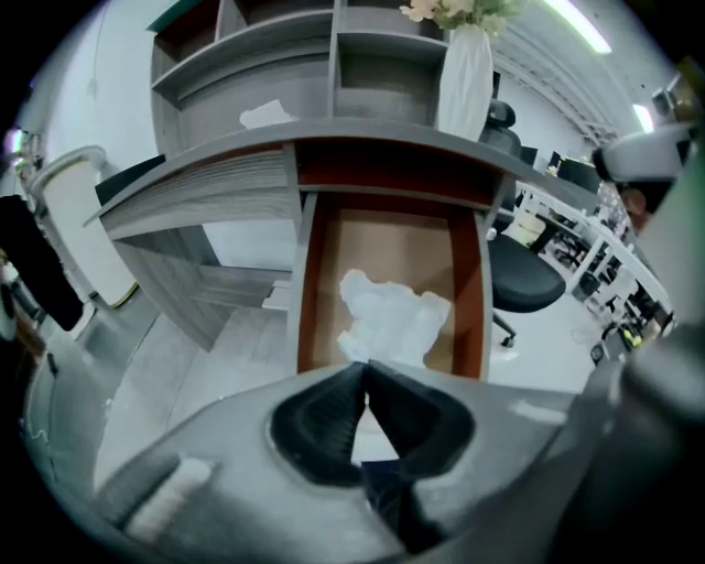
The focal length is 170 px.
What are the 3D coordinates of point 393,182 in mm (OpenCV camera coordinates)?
(32, -92, 142)

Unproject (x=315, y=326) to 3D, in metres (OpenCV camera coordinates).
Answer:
(-0.051, 0.055, 0.187)

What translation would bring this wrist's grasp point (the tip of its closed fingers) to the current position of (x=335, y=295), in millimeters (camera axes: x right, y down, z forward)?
(-36, -34, 85)

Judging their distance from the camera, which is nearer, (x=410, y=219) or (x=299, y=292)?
(x=299, y=292)

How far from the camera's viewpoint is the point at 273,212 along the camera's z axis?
161 mm

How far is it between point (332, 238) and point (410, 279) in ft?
0.364

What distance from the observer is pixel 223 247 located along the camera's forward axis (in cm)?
61.6

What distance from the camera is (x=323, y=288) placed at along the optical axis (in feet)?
0.642

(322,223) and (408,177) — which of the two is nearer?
(408,177)

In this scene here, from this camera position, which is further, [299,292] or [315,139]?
[299,292]

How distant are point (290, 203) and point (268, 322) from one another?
2.545ft

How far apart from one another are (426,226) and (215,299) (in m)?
0.710

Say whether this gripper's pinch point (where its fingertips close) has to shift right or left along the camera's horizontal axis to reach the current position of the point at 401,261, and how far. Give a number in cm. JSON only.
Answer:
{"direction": "right", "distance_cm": 4.5}

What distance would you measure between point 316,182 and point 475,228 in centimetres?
17.5

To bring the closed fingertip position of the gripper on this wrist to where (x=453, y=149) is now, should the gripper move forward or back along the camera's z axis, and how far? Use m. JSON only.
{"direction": "back", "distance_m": 0.027}

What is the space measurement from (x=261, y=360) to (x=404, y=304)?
2.552 ft

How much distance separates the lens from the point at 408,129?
0.258ft

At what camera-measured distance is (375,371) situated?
96 millimetres

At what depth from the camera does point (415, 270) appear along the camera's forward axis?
0.202m

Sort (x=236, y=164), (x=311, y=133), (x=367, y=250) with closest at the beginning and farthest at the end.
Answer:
(x=311, y=133) < (x=236, y=164) < (x=367, y=250)

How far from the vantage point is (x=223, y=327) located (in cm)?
69.1

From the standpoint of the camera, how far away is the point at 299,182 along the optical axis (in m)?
0.139

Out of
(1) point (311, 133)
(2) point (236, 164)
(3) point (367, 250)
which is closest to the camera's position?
(1) point (311, 133)

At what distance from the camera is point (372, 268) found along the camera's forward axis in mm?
202

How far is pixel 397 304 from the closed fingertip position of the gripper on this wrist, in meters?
0.044

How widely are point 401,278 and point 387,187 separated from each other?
0.105 metres

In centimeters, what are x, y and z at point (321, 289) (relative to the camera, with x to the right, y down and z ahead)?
(-4.6, 1.1, 19.5)
